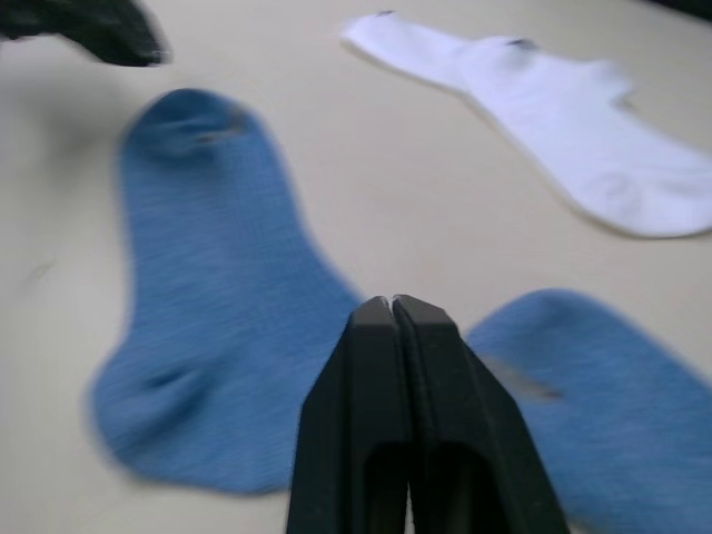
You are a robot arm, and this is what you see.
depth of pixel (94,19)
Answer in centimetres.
17.0 centimetres
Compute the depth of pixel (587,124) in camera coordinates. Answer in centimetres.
25.1 centimetres
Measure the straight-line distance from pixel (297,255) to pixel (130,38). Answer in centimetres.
10.9 centimetres
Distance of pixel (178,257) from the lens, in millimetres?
176 millimetres
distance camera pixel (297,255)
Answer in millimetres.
178 millimetres
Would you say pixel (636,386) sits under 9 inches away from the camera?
yes
